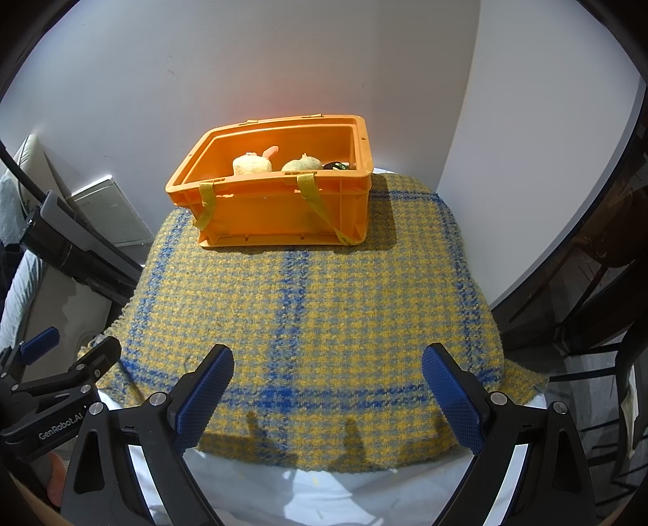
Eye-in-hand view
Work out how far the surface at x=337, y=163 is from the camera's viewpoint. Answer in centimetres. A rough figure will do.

roughly 43 cm

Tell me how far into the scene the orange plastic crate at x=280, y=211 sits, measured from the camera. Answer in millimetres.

roughly 342 mm

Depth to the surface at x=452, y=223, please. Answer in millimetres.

roughly 426 mm

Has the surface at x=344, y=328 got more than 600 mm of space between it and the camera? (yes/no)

no

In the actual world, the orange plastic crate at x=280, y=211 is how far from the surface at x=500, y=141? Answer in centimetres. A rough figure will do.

roughly 39 cm

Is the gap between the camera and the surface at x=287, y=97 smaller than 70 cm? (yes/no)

yes

